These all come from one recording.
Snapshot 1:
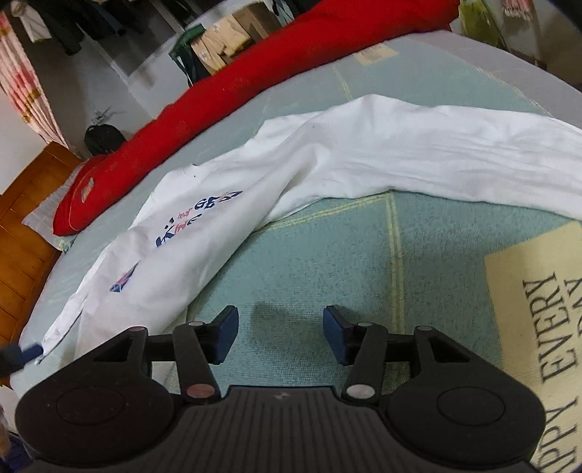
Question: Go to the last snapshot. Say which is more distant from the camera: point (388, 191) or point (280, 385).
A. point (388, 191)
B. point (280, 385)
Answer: A

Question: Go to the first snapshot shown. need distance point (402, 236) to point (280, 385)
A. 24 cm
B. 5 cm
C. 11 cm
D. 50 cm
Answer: C

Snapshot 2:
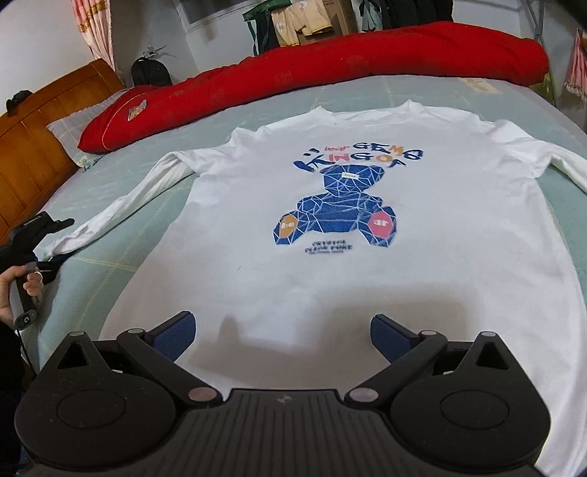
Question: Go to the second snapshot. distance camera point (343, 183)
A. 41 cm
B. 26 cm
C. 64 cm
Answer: B

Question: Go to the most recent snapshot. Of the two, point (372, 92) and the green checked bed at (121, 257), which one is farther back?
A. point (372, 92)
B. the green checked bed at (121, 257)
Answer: A

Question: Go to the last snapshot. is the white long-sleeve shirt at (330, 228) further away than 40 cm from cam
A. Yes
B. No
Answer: B

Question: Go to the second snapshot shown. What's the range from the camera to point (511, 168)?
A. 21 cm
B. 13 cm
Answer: A

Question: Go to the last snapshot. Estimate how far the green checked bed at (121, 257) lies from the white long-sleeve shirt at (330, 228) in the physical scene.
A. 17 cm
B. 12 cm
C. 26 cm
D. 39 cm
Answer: C

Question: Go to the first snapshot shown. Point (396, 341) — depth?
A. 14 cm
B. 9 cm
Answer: B

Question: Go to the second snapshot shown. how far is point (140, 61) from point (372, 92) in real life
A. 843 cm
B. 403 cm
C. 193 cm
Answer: C

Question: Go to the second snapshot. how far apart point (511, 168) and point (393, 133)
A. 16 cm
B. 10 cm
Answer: A

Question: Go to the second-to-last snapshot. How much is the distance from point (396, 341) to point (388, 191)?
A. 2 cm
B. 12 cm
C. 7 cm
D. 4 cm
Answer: B

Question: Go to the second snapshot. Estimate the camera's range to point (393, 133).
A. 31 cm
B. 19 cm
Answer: A

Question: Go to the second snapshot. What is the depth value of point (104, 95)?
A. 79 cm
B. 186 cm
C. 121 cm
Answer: C

